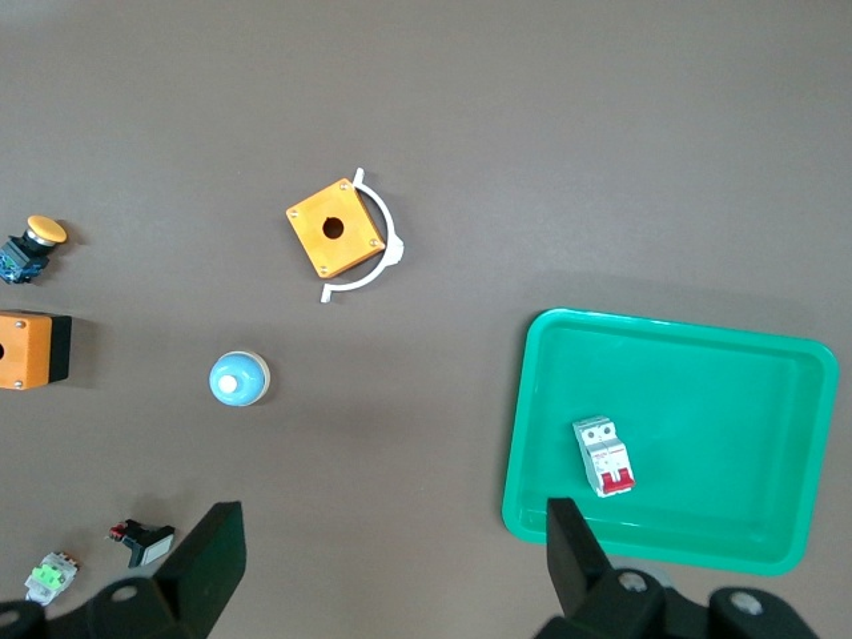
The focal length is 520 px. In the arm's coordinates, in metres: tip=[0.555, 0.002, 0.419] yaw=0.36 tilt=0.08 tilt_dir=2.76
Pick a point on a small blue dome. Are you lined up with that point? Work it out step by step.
Small blue dome: at (241, 372)
Spot straight below the gripper: (439, 351)
Error right in the image ≈ -0.214 m
Error up in the image ≈ -0.017 m
Image right, in the arm's axes = (cos(yaw), sin(yaw)) = (cos(0.36), sin(0.36)) = (0.936, 0.352)
Image up, in the arm's axes = (-sin(yaw), cos(yaw)) = (-0.352, 0.936)
Move = error right * image right + error up * image up = -0.214 * (0.936, 0.352) + (-0.017) * (-0.352, 0.936) = (-0.194, -0.091) m
New position = tip + move = (0.555, 0.002) + (-0.194, -0.091) = (0.361, -0.089) m
Distance to move = sqrt((-0.194)^2 + (-0.091)^2) = 0.214 m
Lined up (within 0.02 m)? 0.214 >= 0.02, so no
